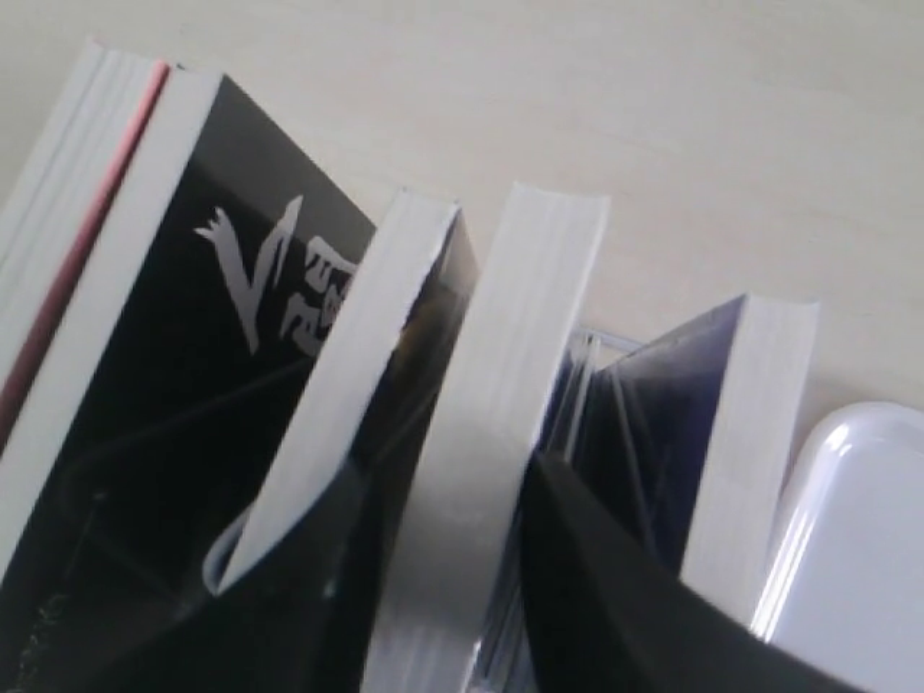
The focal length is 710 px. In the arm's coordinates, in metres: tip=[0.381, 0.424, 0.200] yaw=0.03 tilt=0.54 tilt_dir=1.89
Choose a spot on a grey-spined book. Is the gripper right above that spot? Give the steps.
Grey-spined book: pixel (534, 303)
Spot straight below the gripper: (456, 505)
Gap right in the picture ≈ 0.014 m
Gap up in the picture ≈ 0.034 m
Picture right, in the arm's axes = (cos(yaw), sin(yaw)) = (cos(0.03), sin(0.03)) = (1.000, 0.030)
Picture up, in the arm's axes = (-sin(yaw), cos(yaw)) = (-0.030, 1.000)
Move = gap right * picture right + gap up * picture up = 0.014 * (1.000, 0.030) + 0.034 * (-0.030, 1.000) = (0.013, 0.034) m
New position = tip + move = (0.381, 0.424) + (0.013, 0.034) = (0.394, 0.458) m
Length of the move = sqrt(0.013^2 + 0.034^2) = 0.036 m
Lined up (within 0.02 m)? 0.036 >= 0.02, so no
